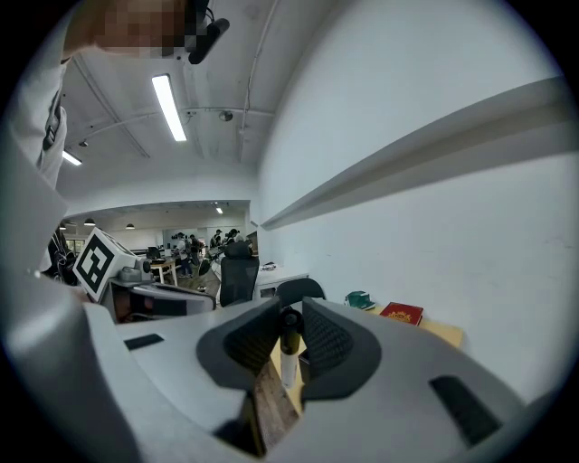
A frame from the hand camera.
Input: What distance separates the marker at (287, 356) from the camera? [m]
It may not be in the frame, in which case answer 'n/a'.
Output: 0.10
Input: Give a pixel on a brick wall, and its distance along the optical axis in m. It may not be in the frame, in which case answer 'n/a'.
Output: n/a
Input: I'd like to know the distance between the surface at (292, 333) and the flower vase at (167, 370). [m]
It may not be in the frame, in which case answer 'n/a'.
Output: n/a
